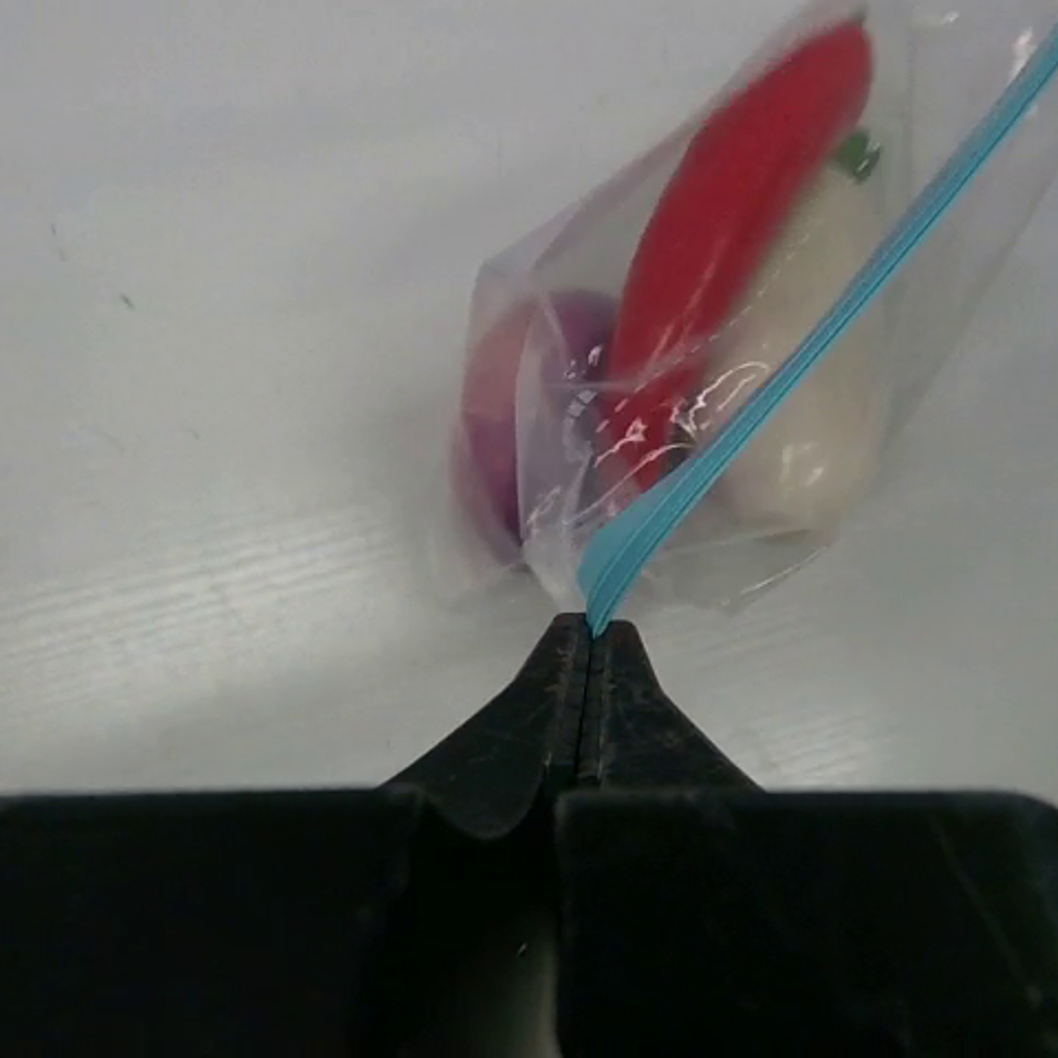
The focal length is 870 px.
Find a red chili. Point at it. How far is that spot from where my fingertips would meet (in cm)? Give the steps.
Where the fingertips would meet: at (596, 635), depth ≈ 14.9 cm
Red chili: at (759, 153), depth ≈ 21.8 cm
Forward = object depth - fingertip depth = 21.8 - 14.9 = 6.9 cm
Right of the fingertips ≈ 3.9 cm
Down from the fingertips ≈ -11.5 cm
Distance = √(forward² + right² + down²) = √(6.9² + 3.9² + (-11.5)²) = 14.0 cm
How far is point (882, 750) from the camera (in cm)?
30.0
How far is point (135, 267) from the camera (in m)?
0.261
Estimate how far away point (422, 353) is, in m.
0.278
